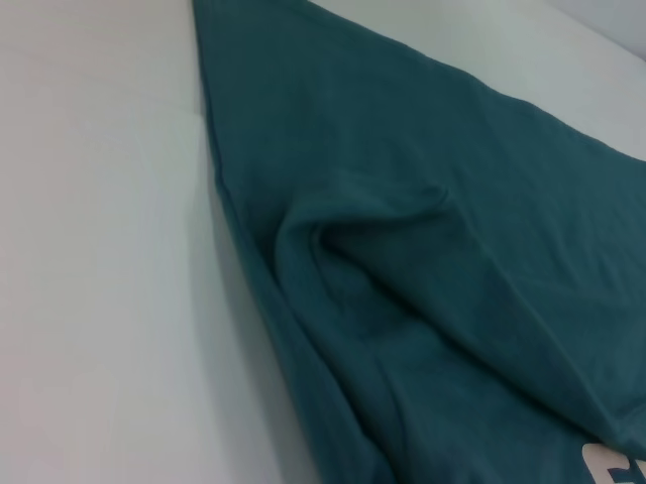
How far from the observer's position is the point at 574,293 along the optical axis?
14.76 inches

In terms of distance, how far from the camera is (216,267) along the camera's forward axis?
0.248 meters

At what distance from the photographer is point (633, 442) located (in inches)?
11.95

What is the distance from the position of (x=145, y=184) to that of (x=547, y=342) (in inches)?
7.88

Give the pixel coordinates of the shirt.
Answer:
[455, 251]

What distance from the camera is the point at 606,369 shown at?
338 mm

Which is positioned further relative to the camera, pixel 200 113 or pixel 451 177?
pixel 451 177

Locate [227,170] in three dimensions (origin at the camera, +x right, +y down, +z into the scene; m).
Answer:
(-0.041, -0.035, 0.287)

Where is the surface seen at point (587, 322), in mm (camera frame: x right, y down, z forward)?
(158, 44, 361)

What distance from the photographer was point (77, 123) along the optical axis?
0.261 metres

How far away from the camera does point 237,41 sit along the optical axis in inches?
14.49

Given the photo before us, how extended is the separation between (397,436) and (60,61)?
0.219 meters

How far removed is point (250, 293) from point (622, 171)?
0.449 m

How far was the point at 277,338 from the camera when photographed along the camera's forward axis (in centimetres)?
23.3

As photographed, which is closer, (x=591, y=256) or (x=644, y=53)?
(x=591, y=256)

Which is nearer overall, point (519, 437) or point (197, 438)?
point (197, 438)

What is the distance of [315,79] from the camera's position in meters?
0.387

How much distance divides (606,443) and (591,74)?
23.07 inches
